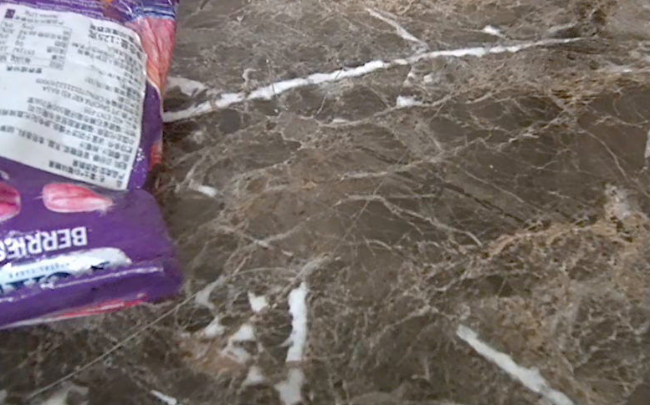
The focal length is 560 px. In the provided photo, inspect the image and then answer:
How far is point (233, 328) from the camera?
183mm

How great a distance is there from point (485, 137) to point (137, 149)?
0.140 m

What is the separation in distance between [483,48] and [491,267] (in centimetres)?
11.9

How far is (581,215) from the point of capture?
0.215m

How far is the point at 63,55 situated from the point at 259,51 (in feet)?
0.313

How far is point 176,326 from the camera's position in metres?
0.183

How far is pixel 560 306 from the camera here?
193 millimetres

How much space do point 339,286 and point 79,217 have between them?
8.3cm

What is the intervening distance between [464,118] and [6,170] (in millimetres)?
173

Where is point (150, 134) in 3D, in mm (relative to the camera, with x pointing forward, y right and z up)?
(195, -59, 22)

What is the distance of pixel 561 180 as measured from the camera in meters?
0.225

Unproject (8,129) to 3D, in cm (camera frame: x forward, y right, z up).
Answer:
(16.7, -9.0, 2.0)

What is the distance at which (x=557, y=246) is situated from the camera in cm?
20.7

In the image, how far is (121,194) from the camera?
176mm

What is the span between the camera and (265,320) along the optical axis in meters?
0.185

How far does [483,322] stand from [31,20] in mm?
177

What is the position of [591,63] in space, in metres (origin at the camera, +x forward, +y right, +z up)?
(0.269, 0.134, 0.065)

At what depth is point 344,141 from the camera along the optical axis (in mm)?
230
